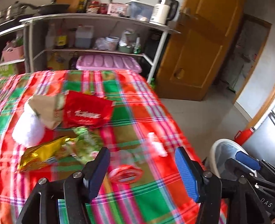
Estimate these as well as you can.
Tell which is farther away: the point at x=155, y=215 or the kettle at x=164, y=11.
The kettle at x=164, y=11

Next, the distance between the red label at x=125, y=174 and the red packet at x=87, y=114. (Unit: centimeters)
~13.9 cm

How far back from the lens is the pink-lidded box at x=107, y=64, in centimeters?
~97.5 cm

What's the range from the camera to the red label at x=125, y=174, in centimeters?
~15.0 cm

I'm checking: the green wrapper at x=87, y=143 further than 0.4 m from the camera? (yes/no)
No

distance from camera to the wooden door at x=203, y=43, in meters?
~1.018 m

